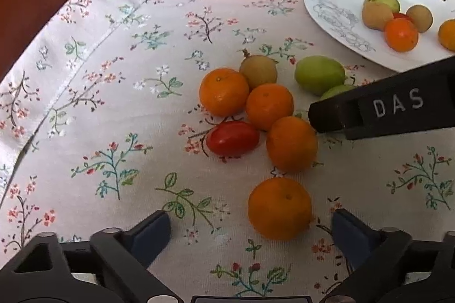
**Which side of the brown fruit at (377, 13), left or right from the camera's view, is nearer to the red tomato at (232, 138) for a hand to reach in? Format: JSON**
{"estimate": "left"}

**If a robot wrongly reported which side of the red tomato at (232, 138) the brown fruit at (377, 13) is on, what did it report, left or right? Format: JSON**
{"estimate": "left"}

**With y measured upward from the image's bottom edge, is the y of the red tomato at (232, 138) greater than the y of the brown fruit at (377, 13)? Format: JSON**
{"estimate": "no"}

